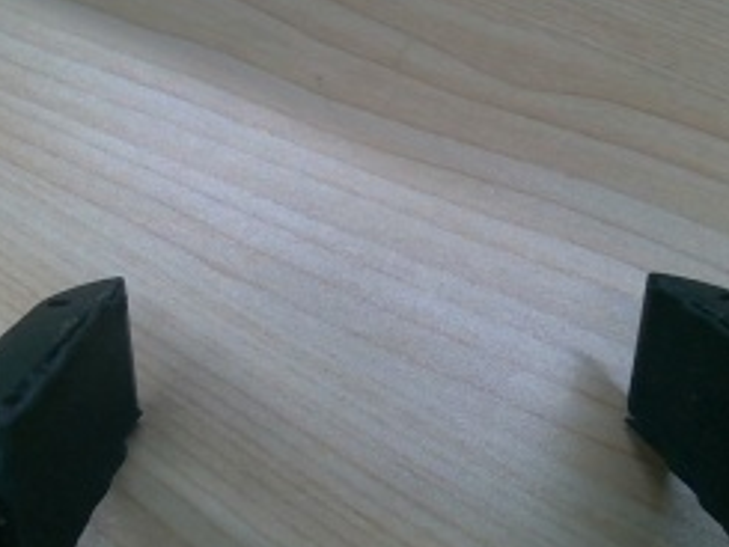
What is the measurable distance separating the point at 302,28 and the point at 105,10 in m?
0.045

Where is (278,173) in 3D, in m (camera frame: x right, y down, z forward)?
(-0.017, -0.019, 0.123)

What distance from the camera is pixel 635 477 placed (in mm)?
100

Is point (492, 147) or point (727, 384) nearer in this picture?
point (727, 384)

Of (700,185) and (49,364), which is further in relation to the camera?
(700,185)

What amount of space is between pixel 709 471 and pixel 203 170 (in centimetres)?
9.5

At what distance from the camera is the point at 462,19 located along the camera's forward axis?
0.146 meters

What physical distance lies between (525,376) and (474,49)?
2.93 inches

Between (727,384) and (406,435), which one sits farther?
(406,435)

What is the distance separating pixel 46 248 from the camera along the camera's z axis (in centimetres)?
11.3

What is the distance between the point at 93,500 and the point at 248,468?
28mm

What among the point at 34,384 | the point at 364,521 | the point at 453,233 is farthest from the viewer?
the point at 453,233

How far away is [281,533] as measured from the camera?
93 mm

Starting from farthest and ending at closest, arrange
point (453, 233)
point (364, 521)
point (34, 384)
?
point (453, 233) > point (364, 521) > point (34, 384)

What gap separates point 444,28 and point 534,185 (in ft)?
0.148

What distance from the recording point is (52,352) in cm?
6.6

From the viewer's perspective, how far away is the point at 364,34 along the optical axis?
14.2 centimetres

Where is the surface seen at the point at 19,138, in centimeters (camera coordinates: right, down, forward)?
(-6.9, -2.7, 12.4)

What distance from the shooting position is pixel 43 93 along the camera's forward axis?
0.130 metres

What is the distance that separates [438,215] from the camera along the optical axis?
4.74 inches

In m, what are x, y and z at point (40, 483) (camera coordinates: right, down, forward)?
(-0.031, 0.020, 0.061)

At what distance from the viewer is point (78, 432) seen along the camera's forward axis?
7.0 cm

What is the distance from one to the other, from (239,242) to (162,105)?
3.7 centimetres
